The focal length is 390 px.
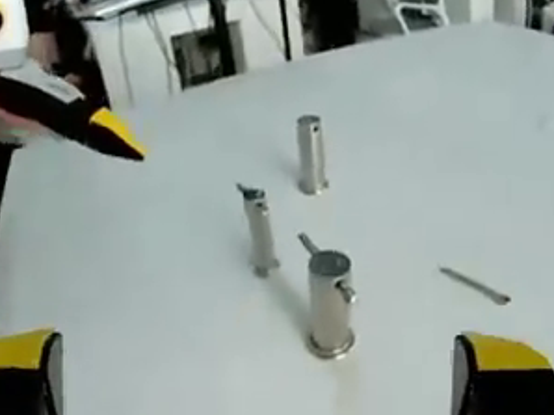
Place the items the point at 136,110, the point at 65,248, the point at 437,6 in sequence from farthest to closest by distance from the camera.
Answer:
the point at 437,6 > the point at 136,110 > the point at 65,248

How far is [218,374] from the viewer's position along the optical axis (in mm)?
201

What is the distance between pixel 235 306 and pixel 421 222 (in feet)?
0.493

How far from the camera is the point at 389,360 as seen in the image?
19.7 cm

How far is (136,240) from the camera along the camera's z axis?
0.998 feet

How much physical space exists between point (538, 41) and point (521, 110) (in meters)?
0.485

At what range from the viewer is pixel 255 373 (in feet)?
0.657

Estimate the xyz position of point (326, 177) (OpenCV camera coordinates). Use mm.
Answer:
(45, -26, 355)

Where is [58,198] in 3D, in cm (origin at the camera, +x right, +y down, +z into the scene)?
(-23.1, -0.6, 37.5)

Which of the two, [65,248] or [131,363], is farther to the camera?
[65,248]

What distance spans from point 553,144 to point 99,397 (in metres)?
0.466

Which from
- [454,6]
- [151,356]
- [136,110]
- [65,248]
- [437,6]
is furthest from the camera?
[454,6]

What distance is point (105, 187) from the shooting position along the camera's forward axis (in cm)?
38.5

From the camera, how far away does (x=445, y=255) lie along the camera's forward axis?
254 millimetres

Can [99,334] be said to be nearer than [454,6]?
Yes

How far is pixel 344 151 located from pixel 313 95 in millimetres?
172

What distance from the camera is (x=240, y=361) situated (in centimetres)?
20.7

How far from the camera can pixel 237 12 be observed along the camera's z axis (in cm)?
200.8

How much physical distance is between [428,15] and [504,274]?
2489mm

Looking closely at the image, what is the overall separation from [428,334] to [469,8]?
10.947 feet

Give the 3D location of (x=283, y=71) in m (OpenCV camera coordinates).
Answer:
(0.014, -0.229, 0.642)

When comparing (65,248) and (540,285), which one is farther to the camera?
(65,248)

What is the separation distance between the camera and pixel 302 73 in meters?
0.621
